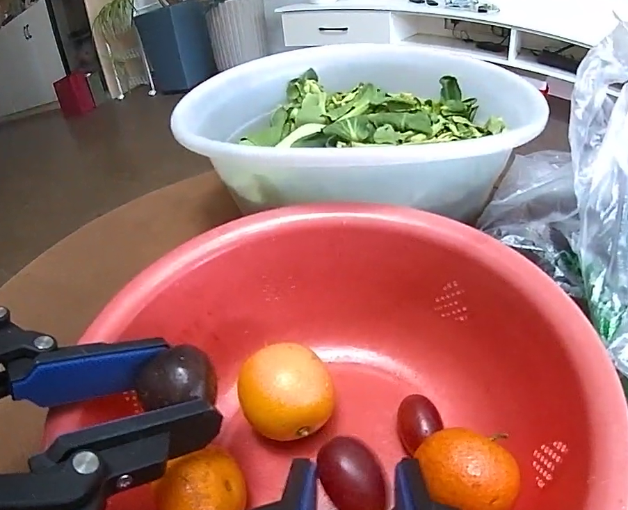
Range to the spot at 578,99?
Options: 26.1 centimeters | 16.5 centimeters
16.5 centimeters

What distance is the round red plastic colander bowl at 352,271 from the camera at?
Options: 8.7 centimeters | 41.4 centimeters | 19.0 centimeters
19.0 centimeters

What distance separates the oval dark red fruit at 352,479 from the camera?
Options: 3.3 centimeters | 6.0 centimeters | 10.8 centimeters
10.8 centimeters

